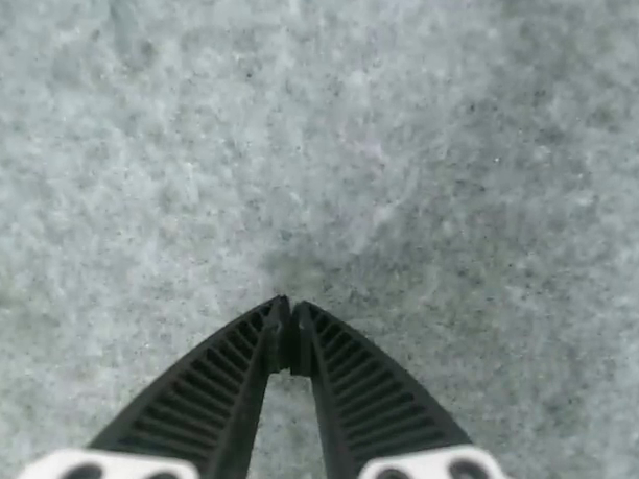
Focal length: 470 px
The spot at (282, 294) appears at a camera distance of 5 in.
The spot at (229, 254) appears at a camera distance of 5 in.
The spot at (411, 102) appears at a camera distance of 5 in.
The spot at (187, 228) appears at a camera distance of 5 in.
The spot at (459, 214) appears at a camera distance of 5 in.
The spot at (472, 41) appears at a camera distance of 5 in.
